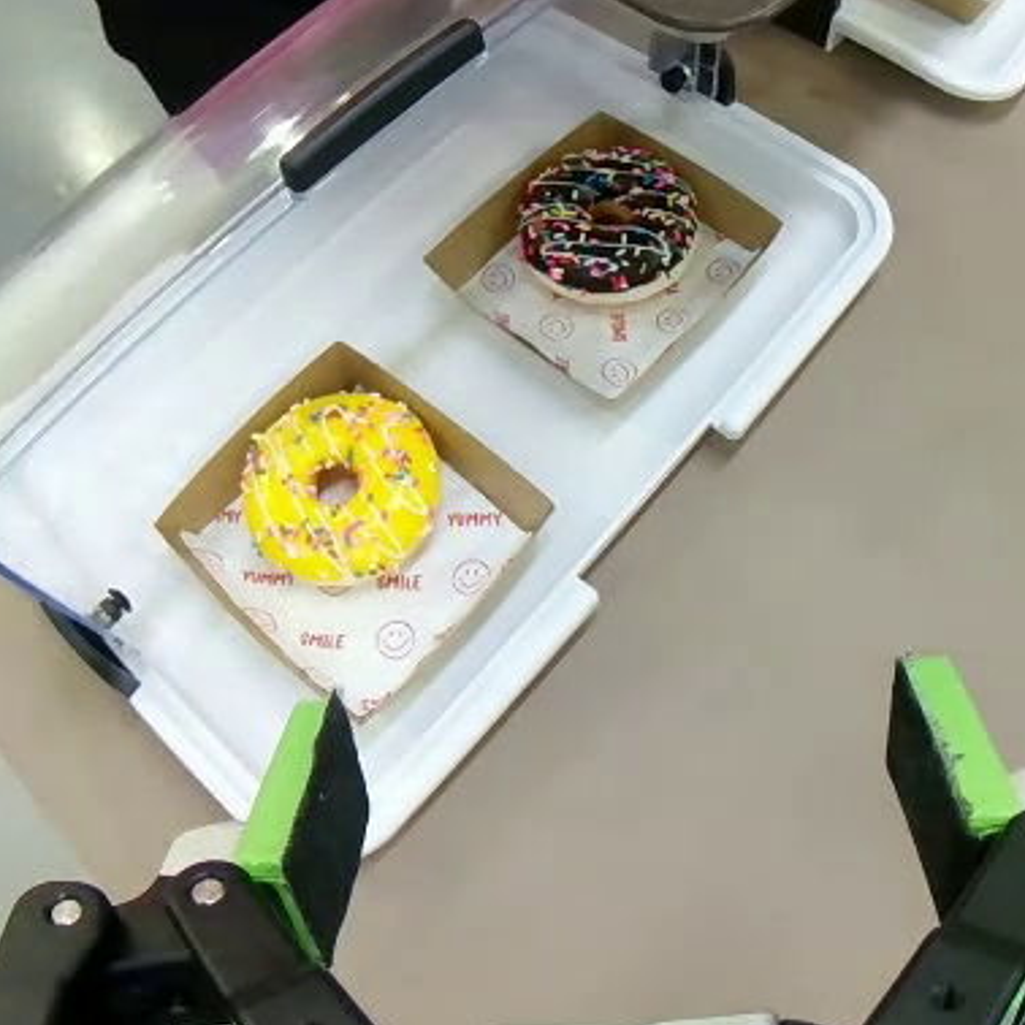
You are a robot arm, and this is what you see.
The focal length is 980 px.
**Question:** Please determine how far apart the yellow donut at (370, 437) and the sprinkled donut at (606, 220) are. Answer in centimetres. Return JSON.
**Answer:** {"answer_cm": 16.3}

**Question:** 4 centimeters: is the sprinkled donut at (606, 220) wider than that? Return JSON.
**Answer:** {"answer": true}

